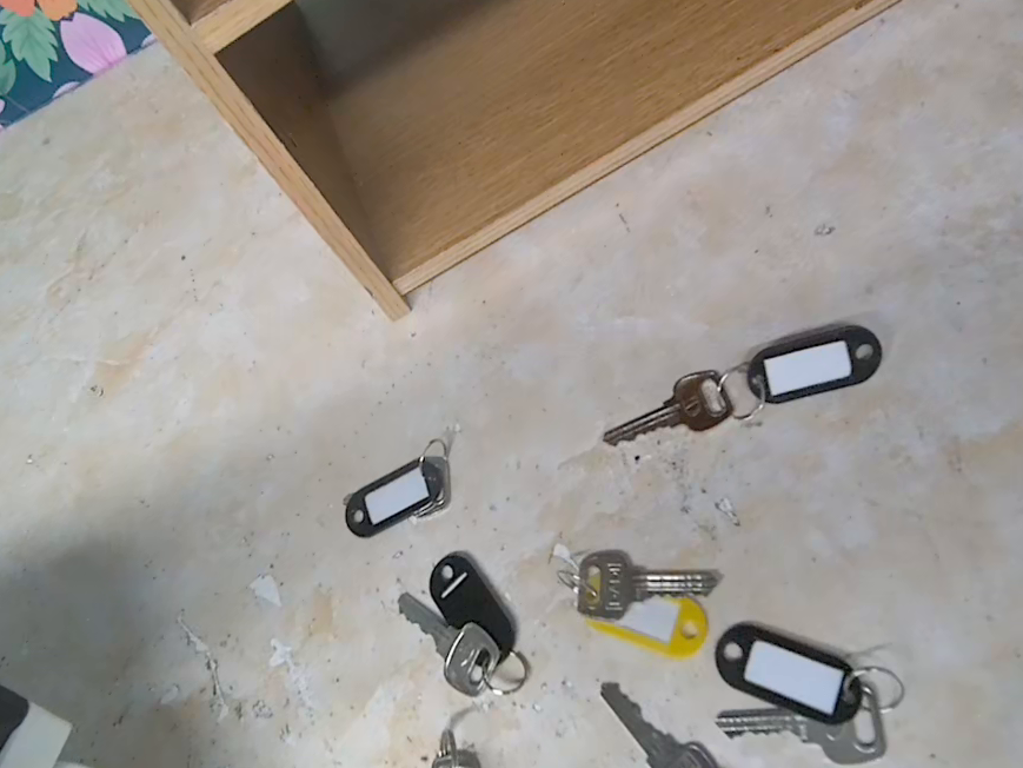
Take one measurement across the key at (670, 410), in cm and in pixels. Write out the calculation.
True size ~ 5.1 cm
Edges: (604, 433), (726, 392)
Apparent size = sqrt((726 - 604)**2 + (433 - 392)**2) = 129 px
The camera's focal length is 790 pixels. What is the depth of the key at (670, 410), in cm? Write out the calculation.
Depth = focal length * true size / apparent size = 790 * 5.1 / 129 = 31.2 cm
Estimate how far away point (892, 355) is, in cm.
30.5
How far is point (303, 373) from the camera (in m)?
0.407
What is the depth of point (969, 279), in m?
0.305
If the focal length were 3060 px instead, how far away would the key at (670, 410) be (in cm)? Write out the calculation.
Depth = focal length * true size / apparent size = 3060 * 5.1 / 129 = 121.0 cm
